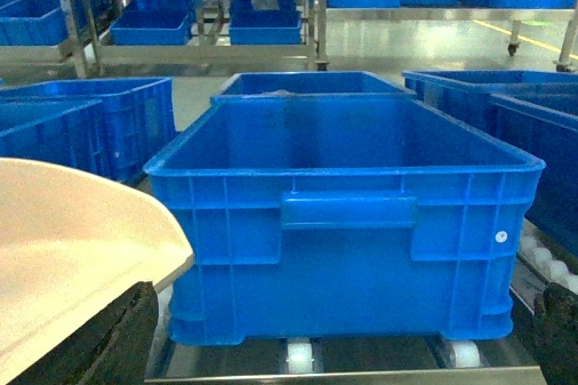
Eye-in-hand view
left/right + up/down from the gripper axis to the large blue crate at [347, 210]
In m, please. right: 0.022 and down: 0.108
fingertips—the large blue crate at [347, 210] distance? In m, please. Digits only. 0.244
